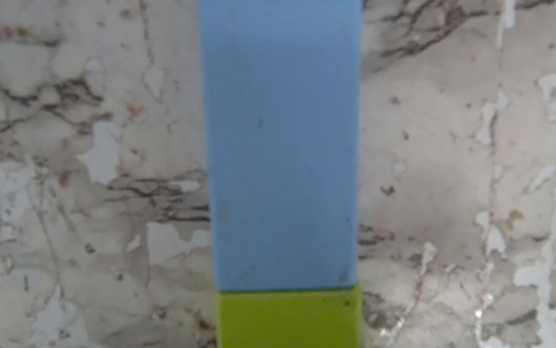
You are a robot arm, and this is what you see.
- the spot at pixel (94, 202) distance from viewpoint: 9.0 cm
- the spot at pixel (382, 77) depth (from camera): 8.5 cm
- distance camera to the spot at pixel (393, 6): 8.2 cm
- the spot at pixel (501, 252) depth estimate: 9.5 cm
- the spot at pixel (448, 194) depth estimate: 9.1 cm
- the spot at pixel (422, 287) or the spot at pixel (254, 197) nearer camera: the spot at pixel (254, 197)
